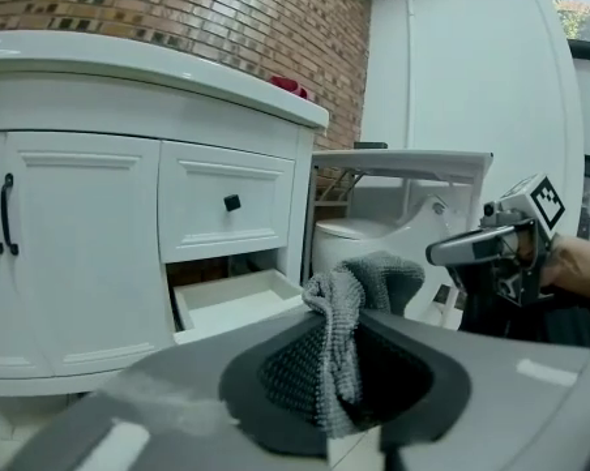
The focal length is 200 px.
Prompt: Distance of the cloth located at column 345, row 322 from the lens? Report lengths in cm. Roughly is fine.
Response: It's about 9 cm away.

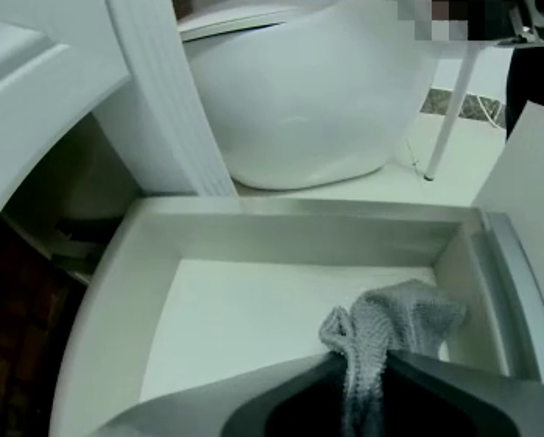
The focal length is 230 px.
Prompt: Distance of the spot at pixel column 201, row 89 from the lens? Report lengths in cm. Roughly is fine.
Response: It's about 45 cm away.

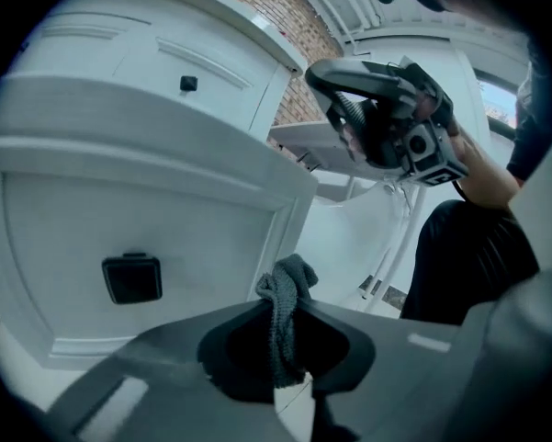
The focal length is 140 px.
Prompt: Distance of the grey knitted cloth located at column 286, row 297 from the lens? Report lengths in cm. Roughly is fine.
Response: It's about 9 cm away.

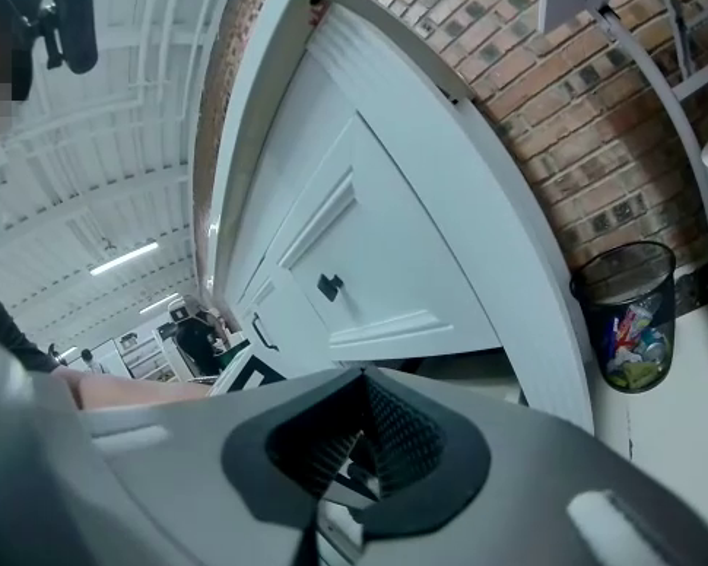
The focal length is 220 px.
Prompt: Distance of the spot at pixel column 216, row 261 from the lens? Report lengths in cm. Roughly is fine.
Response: It's about 52 cm away.

